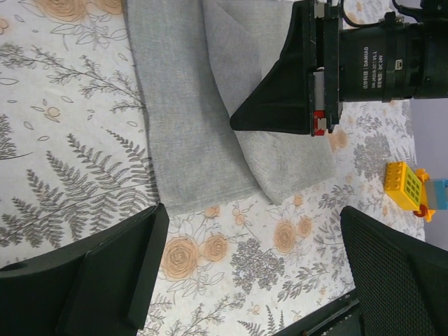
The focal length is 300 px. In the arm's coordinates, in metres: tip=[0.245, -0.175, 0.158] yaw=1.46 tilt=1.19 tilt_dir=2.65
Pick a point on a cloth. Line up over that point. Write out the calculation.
Cloth: pixel (290, 162)
Going straight down, the gripper lands at: (134, 213)
Gap right in the image ≈ 0.194 m
Gap up in the image ≈ 0.070 m
Image right, in the arm's axes = (cos(yaw), sin(yaw)) = (cos(1.46), sin(1.46)) = (0.111, 0.994)
Image up, in the arm's axes = (-sin(yaw), cos(yaw)) = (-0.994, 0.111)
Move = gap right × image right + gap up × image up = 0.194 × (0.111, 0.994) + 0.070 × (-0.994, 0.111) = (-0.048, 0.201) m
Goal = tip + move = (0.245, -0.175) + (-0.048, 0.201) = (0.197, 0.026) m
Distance to move = √((-0.048)² + 0.201²) = 0.207 m
Already lined up (within 0.02 m)? 0.207 ≥ 0.02, so no
